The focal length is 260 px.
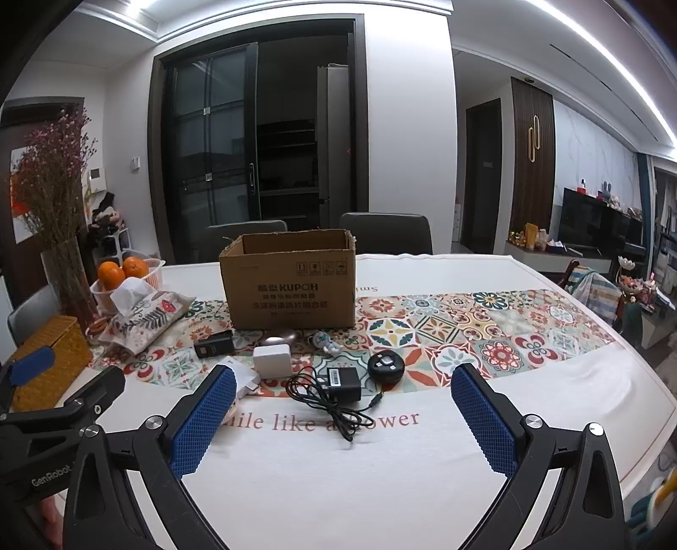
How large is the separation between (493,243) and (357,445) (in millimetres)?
3233

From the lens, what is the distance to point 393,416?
0.295 meters

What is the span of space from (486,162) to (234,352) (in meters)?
3.557

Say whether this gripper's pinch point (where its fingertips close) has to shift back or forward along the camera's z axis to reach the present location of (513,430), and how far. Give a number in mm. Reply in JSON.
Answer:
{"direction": "back", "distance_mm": 69}

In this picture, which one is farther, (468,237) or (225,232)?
(468,237)

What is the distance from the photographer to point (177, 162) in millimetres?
1451

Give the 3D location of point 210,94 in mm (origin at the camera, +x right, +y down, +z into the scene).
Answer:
(-918, -1373, 1256)

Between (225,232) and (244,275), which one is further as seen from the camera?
(225,232)

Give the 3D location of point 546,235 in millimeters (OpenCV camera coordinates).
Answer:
(2200, -604, 2130)

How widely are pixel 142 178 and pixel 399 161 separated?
5.983 feet

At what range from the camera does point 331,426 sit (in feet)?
0.934

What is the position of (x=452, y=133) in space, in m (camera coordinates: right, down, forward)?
(0.708, -1.021, 1.355)

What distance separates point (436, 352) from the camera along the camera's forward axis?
0.404 metres

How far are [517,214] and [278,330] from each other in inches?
114.31

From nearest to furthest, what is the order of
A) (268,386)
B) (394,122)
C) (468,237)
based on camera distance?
1. (268,386)
2. (394,122)
3. (468,237)

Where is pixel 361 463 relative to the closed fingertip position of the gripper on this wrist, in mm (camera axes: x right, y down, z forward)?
(19, 149, 108)

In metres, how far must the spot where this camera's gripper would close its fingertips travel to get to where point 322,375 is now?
0.252

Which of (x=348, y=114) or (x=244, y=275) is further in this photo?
(x=348, y=114)

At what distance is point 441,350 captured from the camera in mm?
408

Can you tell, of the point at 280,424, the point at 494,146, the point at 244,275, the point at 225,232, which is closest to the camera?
the point at 280,424

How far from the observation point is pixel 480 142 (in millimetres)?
2741

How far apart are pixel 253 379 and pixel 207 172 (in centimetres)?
172.7

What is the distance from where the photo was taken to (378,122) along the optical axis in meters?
1.336

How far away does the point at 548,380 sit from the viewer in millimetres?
309

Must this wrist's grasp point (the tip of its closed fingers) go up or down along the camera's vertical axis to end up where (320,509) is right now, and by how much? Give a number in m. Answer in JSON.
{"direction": "down", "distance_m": 0.176}

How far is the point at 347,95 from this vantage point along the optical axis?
1.414m

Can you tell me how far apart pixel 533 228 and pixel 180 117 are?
10.794 ft
